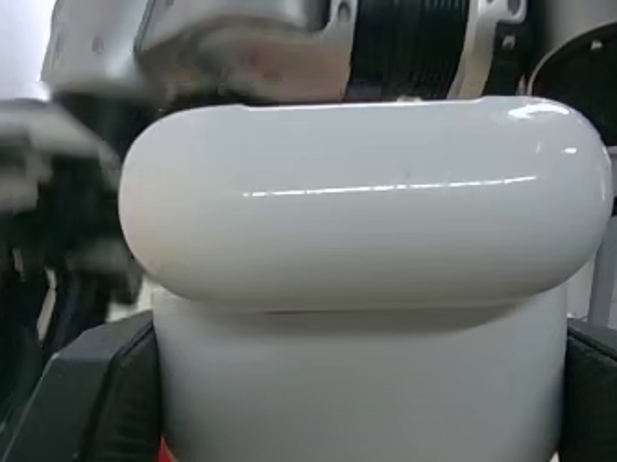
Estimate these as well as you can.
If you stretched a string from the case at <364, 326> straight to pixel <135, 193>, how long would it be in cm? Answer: ~3.0 centimeters
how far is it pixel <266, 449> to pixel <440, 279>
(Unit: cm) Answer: Looks like 3.0 centimeters.
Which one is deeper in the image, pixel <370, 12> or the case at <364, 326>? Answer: Pixel <370, 12>, by depth.
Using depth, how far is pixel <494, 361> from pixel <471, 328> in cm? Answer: approx 0.5 centimeters
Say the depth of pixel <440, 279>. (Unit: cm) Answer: 7.8 centimeters or so.
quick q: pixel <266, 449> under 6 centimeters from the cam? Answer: Nope
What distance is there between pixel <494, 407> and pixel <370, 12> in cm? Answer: 20.2 centimeters
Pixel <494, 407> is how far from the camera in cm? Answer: Around 8.4 centimeters.
